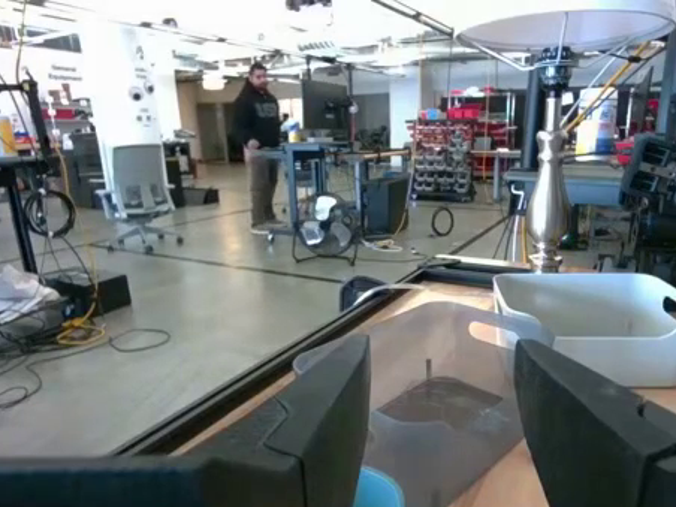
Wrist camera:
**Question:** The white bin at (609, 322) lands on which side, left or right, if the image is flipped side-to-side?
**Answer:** left

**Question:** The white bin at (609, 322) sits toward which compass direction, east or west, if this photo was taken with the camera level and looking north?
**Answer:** east

